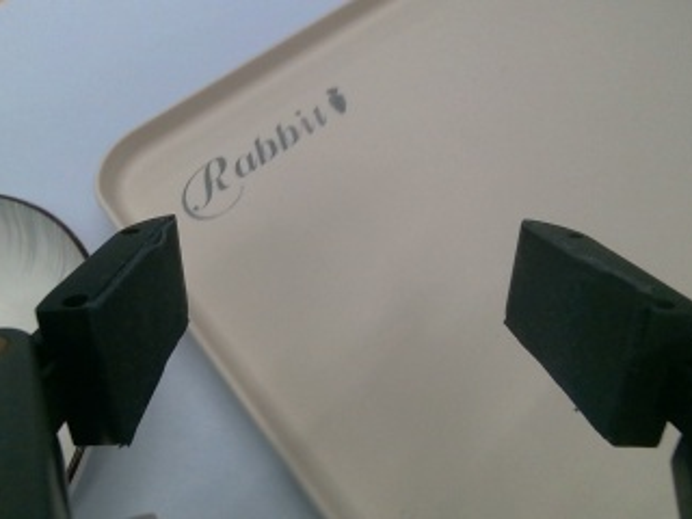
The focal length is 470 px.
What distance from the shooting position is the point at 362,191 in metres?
0.214

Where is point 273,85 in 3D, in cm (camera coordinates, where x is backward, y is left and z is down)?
(-25.6, 4.0, -9.6)

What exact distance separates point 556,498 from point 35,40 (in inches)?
15.03

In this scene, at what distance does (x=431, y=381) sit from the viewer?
16.8 cm

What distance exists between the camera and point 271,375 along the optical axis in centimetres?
17.2

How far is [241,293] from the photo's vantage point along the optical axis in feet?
0.623

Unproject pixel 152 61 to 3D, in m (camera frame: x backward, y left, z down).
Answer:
(-0.279, 0.119, -0.121)

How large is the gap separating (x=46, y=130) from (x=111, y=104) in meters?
0.038

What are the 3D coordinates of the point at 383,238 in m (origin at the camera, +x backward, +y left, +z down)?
(-0.200, -0.016, -0.009)

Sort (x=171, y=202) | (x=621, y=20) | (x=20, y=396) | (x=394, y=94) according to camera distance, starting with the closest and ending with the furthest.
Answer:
(x=20, y=396) < (x=171, y=202) < (x=394, y=94) < (x=621, y=20)

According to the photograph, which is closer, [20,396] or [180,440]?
[20,396]

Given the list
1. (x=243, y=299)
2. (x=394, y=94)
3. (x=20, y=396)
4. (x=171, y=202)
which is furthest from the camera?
(x=394, y=94)

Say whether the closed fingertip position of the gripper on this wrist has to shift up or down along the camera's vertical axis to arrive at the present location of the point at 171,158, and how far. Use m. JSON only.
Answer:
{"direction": "up", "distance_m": 0.046}

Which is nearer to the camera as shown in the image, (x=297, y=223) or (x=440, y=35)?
(x=297, y=223)

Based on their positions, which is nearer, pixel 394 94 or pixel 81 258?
pixel 81 258

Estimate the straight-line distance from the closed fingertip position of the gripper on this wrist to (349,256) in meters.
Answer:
0.089

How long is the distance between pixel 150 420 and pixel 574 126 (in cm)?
22.4

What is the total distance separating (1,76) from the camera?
0.281m

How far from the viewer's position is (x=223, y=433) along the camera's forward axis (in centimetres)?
16.2

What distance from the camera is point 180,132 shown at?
0.240 metres

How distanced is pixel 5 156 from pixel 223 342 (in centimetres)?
17.7

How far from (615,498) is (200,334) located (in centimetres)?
14.4

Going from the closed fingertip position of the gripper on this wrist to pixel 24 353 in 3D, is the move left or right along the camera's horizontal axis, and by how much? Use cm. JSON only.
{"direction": "left", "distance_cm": 4.5}

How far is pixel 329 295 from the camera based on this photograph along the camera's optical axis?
18.8 cm

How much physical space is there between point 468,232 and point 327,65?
131mm

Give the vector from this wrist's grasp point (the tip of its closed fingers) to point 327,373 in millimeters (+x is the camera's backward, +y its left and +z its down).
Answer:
(-64, 5, 46)

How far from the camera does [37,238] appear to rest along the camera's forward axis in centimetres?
17.9
